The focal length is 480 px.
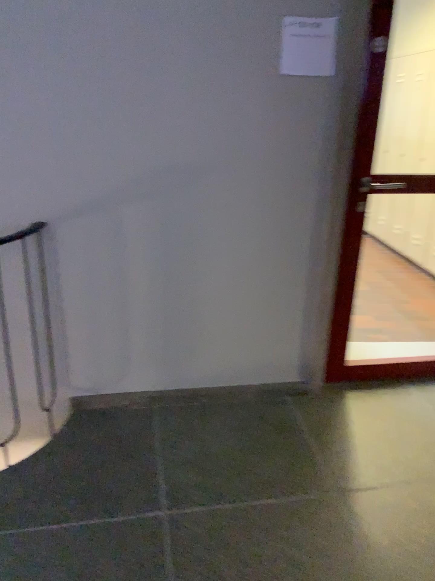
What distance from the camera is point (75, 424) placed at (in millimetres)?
2189

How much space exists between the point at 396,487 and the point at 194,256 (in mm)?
1252

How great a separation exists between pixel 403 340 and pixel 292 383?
3.36 feet

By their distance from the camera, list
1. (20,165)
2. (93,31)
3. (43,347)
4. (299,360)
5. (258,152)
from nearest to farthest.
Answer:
(93,31) < (20,165) < (258,152) < (43,347) < (299,360)

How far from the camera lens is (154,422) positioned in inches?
87.0

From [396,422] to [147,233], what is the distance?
146 cm

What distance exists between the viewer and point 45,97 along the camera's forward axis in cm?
184

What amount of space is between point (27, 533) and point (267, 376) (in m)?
1.27

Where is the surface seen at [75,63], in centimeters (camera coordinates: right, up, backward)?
(-53, 83, -181)

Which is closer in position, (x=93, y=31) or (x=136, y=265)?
(x=93, y=31)

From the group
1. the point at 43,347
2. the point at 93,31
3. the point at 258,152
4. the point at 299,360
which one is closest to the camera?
the point at 93,31

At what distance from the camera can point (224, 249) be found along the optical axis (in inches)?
85.7

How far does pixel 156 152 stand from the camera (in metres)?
1.98

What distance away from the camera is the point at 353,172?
217 centimetres

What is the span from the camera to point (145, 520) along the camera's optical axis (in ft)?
5.55

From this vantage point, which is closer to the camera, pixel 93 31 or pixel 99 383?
pixel 93 31

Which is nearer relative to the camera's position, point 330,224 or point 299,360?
point 330,224

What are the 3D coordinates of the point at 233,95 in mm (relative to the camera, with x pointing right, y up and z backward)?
(68, 763, -1946)

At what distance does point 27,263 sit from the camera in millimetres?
2049

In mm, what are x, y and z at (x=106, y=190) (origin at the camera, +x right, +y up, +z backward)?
(-458, 388, -2000)

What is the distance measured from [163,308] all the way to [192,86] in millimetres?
964

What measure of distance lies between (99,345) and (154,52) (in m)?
1.27

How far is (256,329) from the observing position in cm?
234
